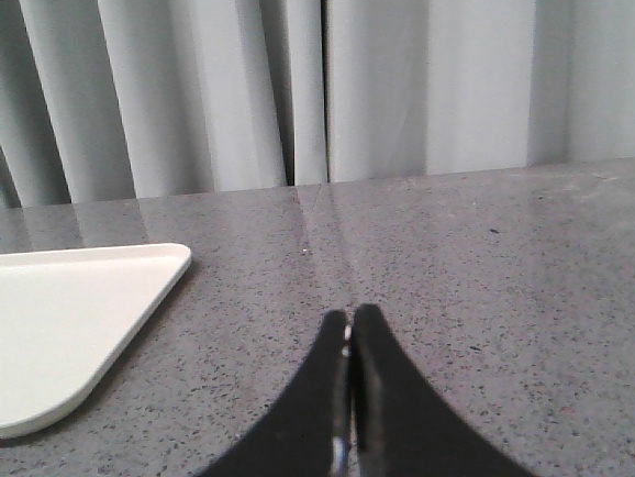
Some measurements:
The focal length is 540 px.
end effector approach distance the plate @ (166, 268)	295 millimetres
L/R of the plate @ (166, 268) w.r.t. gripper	left
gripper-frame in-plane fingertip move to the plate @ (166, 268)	153 millimetres to the left, 136 millimetres down
